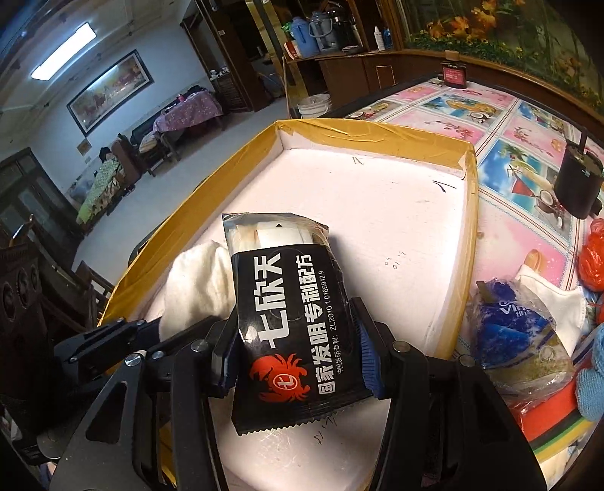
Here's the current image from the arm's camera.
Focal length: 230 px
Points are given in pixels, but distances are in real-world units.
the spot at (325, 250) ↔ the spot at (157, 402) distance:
10.4 cm
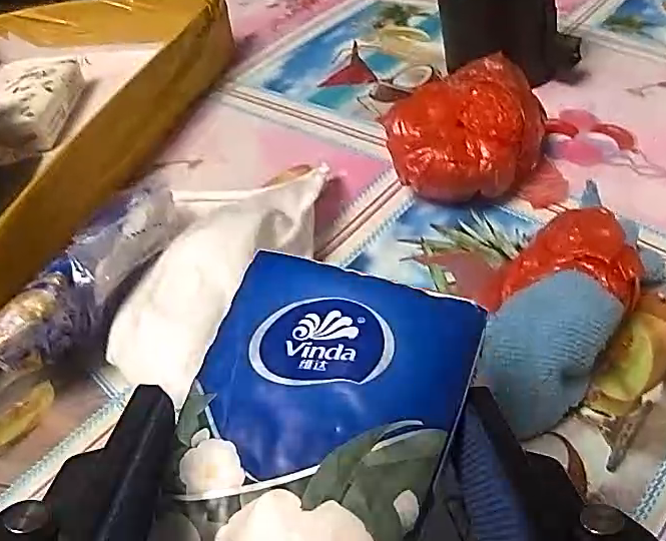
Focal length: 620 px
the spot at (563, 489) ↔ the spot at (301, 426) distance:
4.5 cm
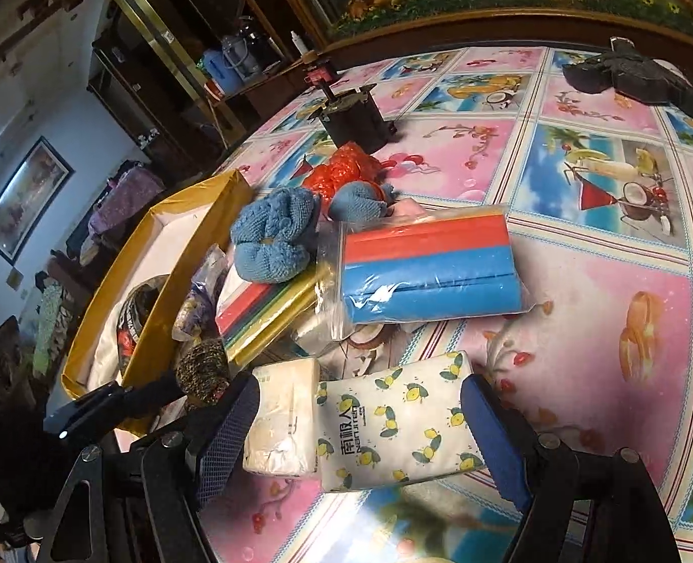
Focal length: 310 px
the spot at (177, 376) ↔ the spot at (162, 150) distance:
455.5 cm
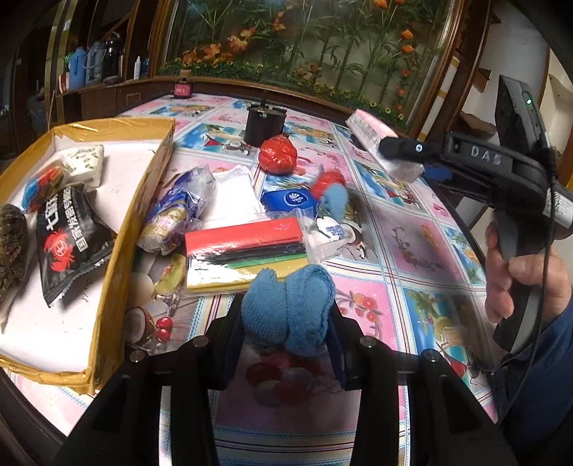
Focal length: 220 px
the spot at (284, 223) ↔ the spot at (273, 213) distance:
2.7 cm
